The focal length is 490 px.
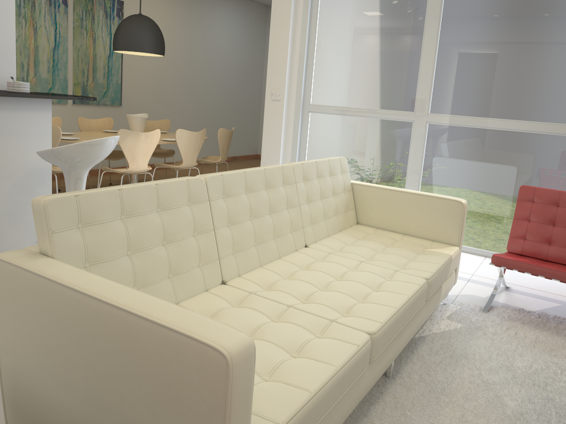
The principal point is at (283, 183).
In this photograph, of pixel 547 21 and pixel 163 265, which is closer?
pixel 163 265

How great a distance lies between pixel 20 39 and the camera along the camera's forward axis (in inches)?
232

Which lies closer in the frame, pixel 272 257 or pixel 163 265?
pixel 163 265

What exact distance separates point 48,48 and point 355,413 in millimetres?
5932

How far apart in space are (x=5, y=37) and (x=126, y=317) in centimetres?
292

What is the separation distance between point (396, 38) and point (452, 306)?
106 inches

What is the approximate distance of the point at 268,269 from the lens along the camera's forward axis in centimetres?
246

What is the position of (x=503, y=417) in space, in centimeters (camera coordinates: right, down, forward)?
(96, 102, 212)

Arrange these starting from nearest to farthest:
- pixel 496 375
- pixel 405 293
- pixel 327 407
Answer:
1. pixel 327 407
2. pixel 405 293
3. pixel 496 375

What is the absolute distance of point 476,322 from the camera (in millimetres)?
3082

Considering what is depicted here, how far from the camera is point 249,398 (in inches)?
45.3

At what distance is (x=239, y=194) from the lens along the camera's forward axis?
2.41 metres

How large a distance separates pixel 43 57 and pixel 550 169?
5.87 m

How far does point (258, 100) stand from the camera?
1040 centimetres

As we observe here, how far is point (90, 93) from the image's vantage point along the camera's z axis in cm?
683

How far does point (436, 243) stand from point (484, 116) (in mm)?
1773

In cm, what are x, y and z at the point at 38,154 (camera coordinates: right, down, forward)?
(-135, -16, 271)

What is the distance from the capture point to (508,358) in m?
2.65

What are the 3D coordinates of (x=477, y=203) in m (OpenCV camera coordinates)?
(1.81, 0.19, 4.56)

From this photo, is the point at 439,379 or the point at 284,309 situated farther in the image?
the point at 439,379

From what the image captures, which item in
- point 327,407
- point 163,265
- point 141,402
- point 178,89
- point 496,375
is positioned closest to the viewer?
point 141,402

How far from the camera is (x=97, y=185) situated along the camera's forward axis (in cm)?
650

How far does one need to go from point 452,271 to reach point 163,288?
2.01 m
